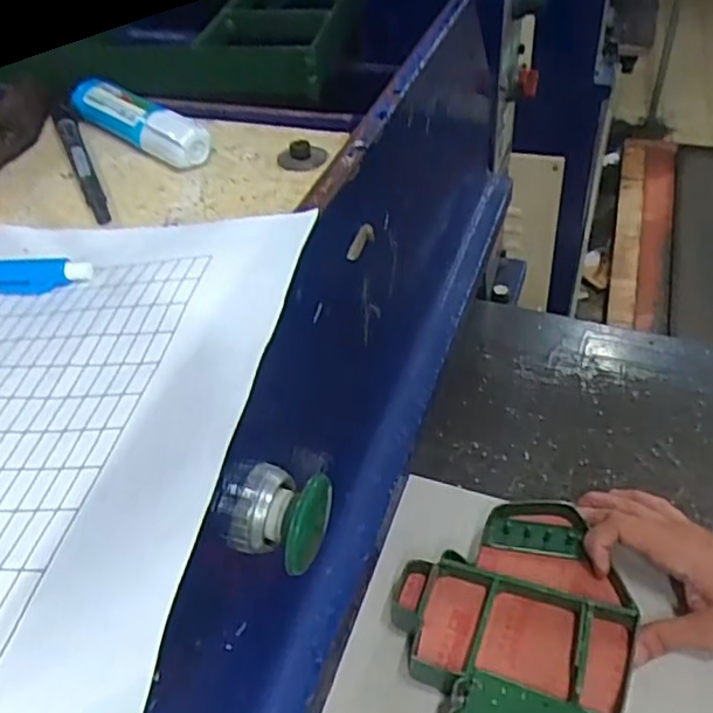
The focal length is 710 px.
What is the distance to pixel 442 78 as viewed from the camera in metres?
0.574

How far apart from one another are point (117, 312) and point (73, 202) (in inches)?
3.85

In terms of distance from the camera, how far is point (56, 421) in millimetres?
212

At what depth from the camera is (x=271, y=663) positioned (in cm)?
34.3

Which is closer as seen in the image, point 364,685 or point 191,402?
point 191,402

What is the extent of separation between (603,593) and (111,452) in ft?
1.275

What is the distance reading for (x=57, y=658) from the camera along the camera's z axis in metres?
0.151

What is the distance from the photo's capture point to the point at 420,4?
54.2 centimetres

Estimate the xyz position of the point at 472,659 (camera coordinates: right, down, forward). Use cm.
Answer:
(7.3, 18.9, 44.5)

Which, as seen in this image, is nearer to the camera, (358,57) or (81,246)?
(81,246)

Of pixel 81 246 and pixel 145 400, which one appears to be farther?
pixel 81 246

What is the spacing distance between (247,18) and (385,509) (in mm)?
324

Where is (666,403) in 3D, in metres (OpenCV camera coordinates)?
(0.278, 0.042, 0.639)

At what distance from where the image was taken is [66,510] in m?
0.183

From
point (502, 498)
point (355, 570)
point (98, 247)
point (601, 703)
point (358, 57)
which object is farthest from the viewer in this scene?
point (358, 57)

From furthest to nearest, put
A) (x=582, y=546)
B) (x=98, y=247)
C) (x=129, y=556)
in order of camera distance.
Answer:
(x=582, y=546) → (x=98, y=247) → (x=129, y=556)

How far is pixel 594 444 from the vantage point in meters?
0.611

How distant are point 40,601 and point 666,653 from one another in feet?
1.436

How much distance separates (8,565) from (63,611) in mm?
24

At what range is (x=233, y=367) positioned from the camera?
0.692 feet

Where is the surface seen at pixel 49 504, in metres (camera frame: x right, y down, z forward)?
(-0.080, 0.039, 0.186)

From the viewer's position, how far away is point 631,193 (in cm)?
261.9

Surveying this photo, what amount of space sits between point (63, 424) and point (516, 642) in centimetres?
35.9
